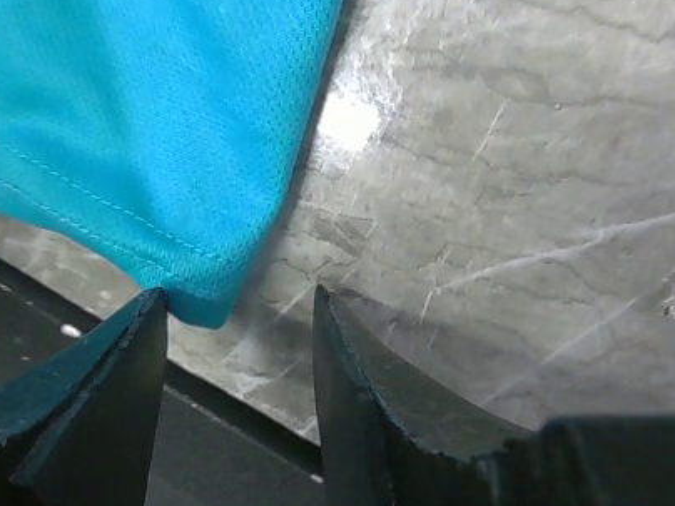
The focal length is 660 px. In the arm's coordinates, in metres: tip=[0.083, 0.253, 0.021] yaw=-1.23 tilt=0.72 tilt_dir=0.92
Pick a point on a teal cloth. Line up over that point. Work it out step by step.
Teal cloth: pixel (77, 22)
Spot straight below the gripper: (244, 303)
Error right in the image ≈ -0.042 m
Error up in the image ≈ 0.063 m
Image right, in the arm's axes = (cos(yaw), sin(yaw)) = (cos(-1.23), sin(-1.23)) = (0.334, -0.942)
Image up, in the arm's axes = (-sin(yaw), cos(yaw)) = (0.942, 0.334)
Move = error right × image right + error up × image up = -0.042 × (0.334, -0.942) + 0.063 × (0.942, 0.334) = (0.045, 0.061) m
Target = tip + move = (0.083, 0.253) + (0.045, 0.061) = (0.128, 0.314) m
Distance to move = √(0.045² + 0.061²) = 0.076 m
Lined up to begin with (within 0.02 m)? 0.076 ≥ 0.02, so no
